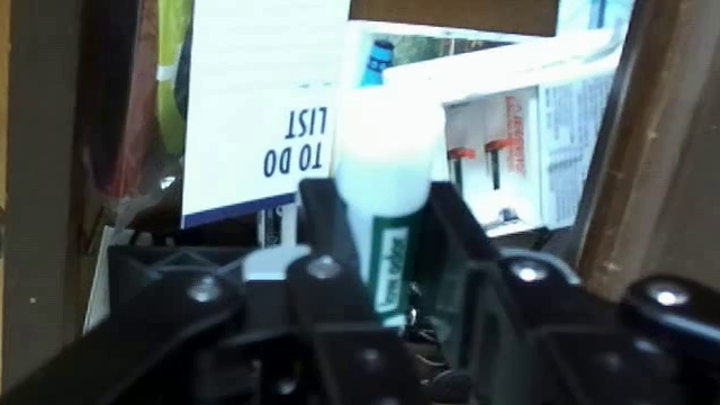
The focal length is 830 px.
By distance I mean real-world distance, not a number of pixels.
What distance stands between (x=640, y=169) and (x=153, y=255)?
184 millimetres

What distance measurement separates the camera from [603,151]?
22.4 centimetres

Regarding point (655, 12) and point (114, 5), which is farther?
point (114, 5)

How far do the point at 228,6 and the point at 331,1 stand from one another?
0.046 metres

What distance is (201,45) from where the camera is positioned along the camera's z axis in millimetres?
270

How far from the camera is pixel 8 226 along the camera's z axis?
0.814 ft

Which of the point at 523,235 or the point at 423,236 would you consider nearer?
the point at 423,236

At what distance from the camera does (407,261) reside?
16.8cm

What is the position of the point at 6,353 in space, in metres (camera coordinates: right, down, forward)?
(-0.118, 0.051, 0.266)

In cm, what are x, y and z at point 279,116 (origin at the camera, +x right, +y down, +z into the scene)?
(-3.0, -3.2, 30.6)

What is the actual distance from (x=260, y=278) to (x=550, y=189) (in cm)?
20.0

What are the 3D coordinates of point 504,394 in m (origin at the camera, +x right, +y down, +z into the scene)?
(0.020, 0.027, 0.126)

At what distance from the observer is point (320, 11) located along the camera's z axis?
30.1 cm

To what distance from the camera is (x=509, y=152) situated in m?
0.322

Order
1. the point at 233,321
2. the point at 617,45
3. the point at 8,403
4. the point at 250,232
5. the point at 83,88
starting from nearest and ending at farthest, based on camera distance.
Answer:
the point at 8,403
the point at 233,321
the point at 83,88
the point at 617,45
the point at 250,232

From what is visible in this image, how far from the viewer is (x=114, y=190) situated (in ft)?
0.921

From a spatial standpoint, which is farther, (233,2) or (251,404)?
(233,2)

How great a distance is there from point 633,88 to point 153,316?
142mm

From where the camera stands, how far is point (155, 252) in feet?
1.050

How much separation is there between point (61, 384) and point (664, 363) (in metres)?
0.083

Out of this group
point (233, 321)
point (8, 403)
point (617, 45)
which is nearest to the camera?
point (8, 403)

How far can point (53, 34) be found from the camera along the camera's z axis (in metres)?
0.227

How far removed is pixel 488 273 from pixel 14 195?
6.62 inches
